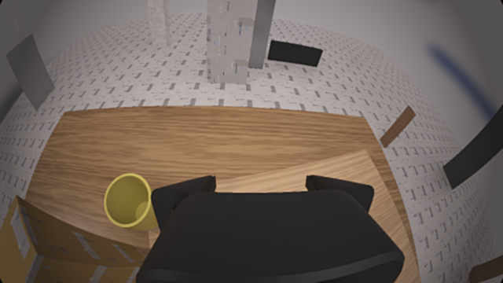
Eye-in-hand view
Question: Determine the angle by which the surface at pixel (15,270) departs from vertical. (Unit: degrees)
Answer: 90

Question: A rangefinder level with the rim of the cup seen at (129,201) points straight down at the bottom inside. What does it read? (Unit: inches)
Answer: 3.3

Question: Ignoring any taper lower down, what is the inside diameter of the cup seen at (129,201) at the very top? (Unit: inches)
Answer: 3.0

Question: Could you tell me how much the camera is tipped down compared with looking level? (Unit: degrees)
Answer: 52

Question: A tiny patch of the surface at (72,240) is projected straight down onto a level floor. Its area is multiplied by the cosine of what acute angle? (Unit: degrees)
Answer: 90

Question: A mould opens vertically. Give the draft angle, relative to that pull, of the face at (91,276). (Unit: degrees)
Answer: 0

